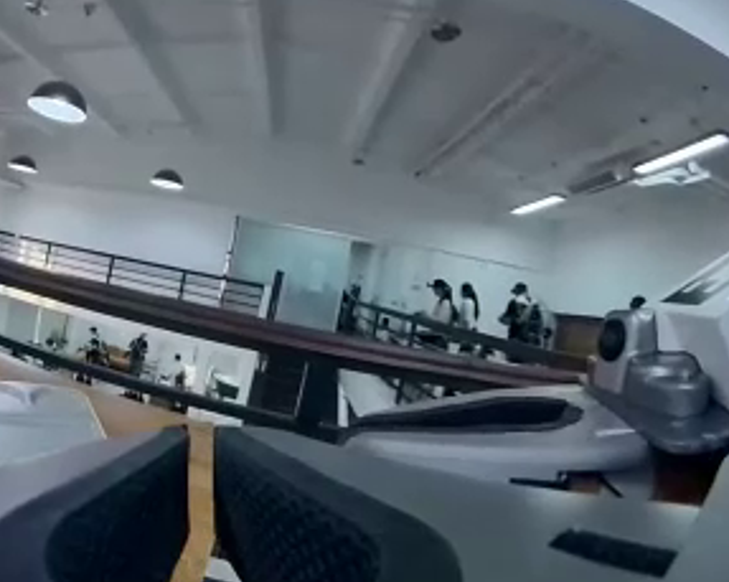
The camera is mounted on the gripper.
What is the distance between the camera and the spot at <354, 77> (m)? 4.17
If I'm looking through this camera, how far away is the spot at <194, 275> (m)? 5.98
Is the distance from the camera to the spot at <428, 153> greater than the distance to the spot at <529, 255>? Write 1 for yes and 0 for no. 0
I'm checking: the spot at <516, 153> further than 10 meters from the camera? Write 1 for yes and 0 for no. 0
